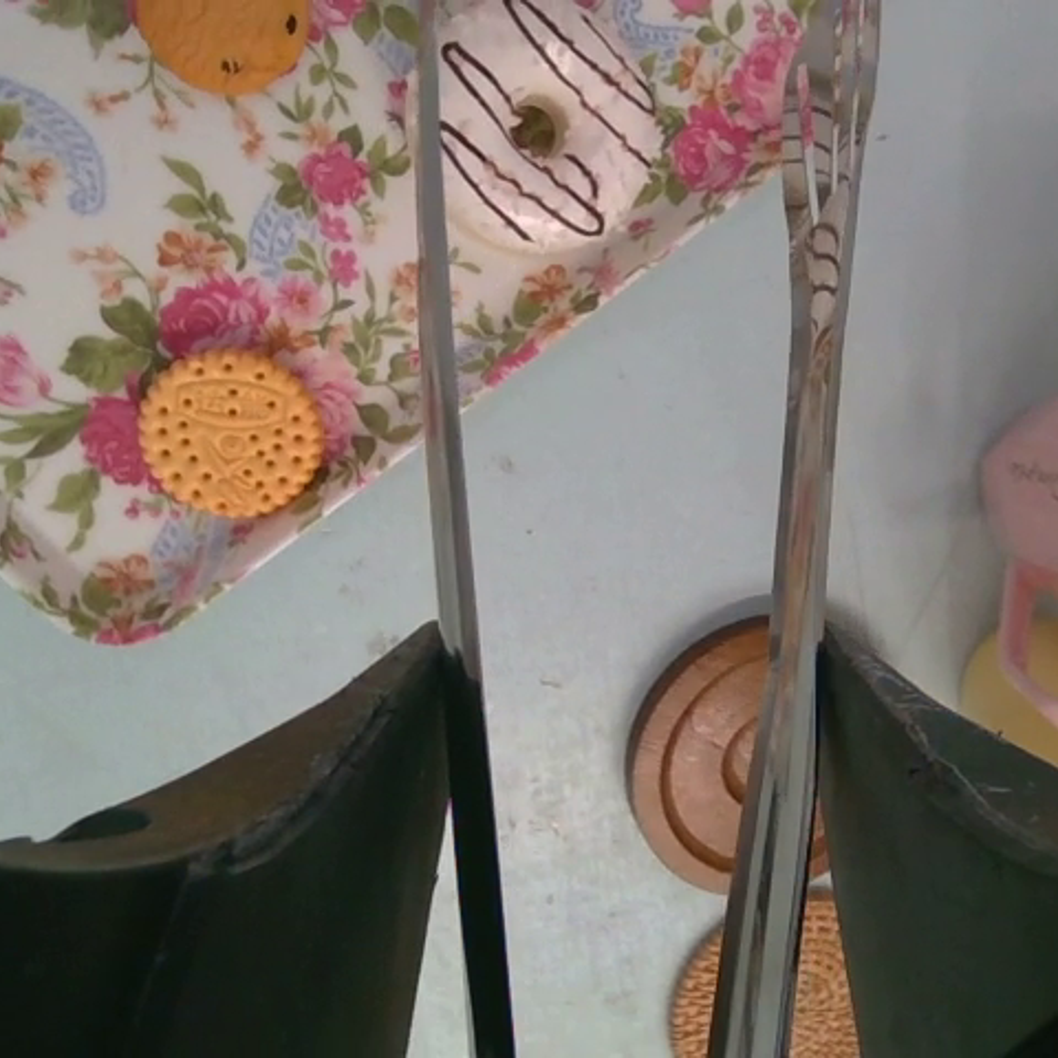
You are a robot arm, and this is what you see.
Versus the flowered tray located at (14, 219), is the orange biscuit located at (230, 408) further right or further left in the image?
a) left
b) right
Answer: b) right
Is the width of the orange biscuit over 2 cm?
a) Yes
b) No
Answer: a) Yes
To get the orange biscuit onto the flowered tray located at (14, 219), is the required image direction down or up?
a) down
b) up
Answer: b) up
